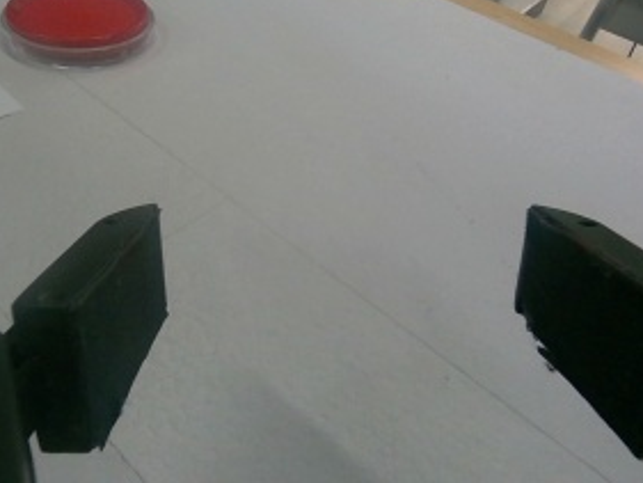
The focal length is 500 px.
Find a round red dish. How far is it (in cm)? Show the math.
Position in the image: (76, 21)
Edges: (3, 24), (149, 24)
Apparent size = 149 - 3 = 146 px
True size ≈ 7.4 cm
Depth = focal length × true size / apparent size = 500 × 7.4 / 146 = 25.3 cm
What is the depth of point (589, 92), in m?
0.326
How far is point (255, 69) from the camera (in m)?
0.287
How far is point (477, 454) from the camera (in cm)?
14.9
